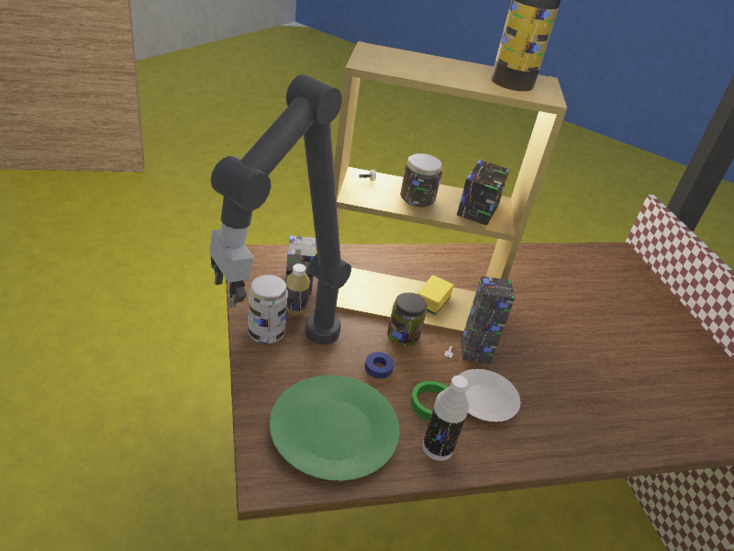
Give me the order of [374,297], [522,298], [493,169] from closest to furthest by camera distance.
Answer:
[493,169] → [374,297] → [522,298]

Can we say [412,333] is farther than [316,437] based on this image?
Yes

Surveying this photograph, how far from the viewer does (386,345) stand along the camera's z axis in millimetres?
1493

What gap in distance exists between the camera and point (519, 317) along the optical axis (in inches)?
64.90

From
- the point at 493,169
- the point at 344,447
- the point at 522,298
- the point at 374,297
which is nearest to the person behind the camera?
the point at 344,447

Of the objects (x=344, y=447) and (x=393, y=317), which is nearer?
(x=344, y=447)

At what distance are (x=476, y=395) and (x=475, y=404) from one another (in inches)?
1.10

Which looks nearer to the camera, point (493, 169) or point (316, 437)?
point (316, 437)

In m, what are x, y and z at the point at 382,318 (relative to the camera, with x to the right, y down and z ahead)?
(0.038, 0.107, 1.561)

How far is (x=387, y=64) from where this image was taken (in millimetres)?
1243

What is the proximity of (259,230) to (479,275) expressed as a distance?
4.634 feet

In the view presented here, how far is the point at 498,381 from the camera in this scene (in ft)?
4.697

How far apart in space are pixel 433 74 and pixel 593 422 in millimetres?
829

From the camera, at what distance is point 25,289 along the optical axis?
2377 mm

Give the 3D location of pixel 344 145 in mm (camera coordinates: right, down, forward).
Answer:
(-47, -274, 1315)

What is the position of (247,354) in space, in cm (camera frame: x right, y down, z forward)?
(-27.0, 17.7, 141.0)

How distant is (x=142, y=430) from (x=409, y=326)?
101.6 cm

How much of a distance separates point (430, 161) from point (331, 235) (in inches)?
11.74

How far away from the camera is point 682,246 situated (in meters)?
1.799

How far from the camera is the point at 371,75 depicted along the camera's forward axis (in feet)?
3.939

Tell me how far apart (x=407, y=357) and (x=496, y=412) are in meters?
0.240

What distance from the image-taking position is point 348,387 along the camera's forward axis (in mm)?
1354

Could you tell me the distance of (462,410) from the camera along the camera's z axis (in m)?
1.172
